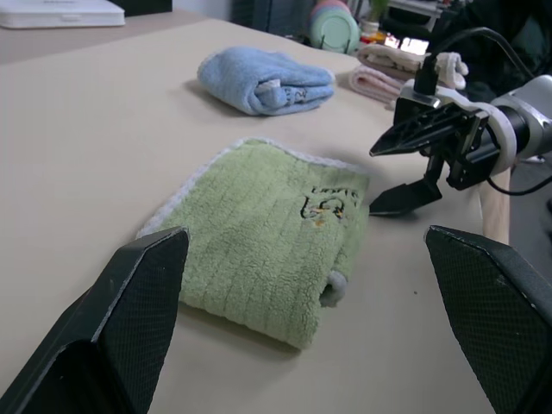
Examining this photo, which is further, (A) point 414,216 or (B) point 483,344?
(A) point 414,216

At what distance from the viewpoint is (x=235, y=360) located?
17.4cm

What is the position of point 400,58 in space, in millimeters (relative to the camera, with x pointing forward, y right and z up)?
(525, 196, 235)

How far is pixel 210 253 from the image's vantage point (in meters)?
0.200

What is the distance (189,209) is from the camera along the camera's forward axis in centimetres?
22.1

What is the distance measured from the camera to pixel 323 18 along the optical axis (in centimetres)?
121.0

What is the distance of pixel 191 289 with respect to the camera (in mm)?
189

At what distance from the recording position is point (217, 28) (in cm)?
73.5

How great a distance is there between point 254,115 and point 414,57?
0.951 feet

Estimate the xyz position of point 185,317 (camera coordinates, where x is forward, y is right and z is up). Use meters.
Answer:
(0.187, -0.050, -0.061)

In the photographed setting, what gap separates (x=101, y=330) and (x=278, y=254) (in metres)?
0.147

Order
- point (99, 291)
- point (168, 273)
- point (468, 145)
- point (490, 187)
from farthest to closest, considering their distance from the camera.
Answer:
point (490, 187) > point (468, 145) > point (168, 273) > point (99, 291)

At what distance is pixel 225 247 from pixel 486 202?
29.4 cm

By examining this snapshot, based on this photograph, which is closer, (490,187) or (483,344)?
(483,344)

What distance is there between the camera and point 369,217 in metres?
0.297

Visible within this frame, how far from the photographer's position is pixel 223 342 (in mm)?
180

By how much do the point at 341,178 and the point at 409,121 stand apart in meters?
0.067

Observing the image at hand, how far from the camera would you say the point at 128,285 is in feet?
0.214

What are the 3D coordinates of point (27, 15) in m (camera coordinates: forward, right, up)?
(0.512, -0.381, 0.295)

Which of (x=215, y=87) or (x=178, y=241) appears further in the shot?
(x=215, y=87)

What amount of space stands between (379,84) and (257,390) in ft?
1.666

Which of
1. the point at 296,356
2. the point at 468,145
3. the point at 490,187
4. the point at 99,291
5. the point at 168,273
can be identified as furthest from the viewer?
the point at 490,187

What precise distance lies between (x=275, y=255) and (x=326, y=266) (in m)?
0.030
